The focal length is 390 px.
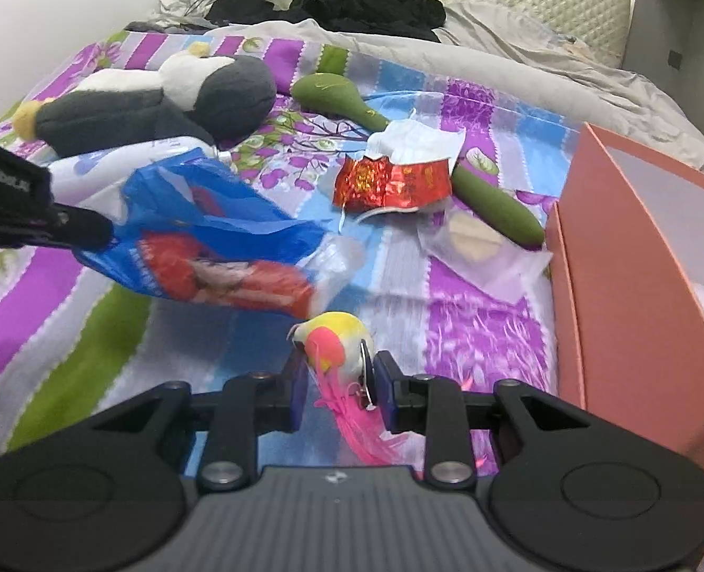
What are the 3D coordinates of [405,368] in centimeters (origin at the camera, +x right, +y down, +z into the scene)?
(3.1, 4.8, 22.0)

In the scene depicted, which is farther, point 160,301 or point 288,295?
point 160,301

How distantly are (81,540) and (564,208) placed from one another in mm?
374

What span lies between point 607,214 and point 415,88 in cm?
45.9

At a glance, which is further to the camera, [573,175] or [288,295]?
[573,175]

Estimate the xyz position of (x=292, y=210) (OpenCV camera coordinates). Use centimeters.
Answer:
(-5.2, -6.6, 33.4)

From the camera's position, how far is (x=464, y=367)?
8.34 inches

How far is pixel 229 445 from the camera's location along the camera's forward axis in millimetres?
65

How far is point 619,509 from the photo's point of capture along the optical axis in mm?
42

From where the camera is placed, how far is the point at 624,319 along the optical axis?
6.08 inches

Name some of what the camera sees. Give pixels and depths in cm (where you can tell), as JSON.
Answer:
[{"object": "red foil packet", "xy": [393, 186], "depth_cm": 33.1}, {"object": "clear pouch", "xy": [485, 250]}, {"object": "green gourd-shaped toy", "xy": [334, 95], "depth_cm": 50.8}, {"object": "orange box", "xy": [648, 267], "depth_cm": 13.9}, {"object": "bag", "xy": [221, 252], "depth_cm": 18.9}]

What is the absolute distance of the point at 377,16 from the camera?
0.82 metres

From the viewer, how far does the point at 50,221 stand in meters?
0.11

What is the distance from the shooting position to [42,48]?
34.02 inches

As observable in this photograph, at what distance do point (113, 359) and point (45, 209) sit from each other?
0.406 feet

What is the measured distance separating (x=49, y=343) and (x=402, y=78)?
0.60 metres

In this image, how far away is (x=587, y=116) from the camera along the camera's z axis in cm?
53.4

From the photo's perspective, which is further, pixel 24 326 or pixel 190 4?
pixel 190 4
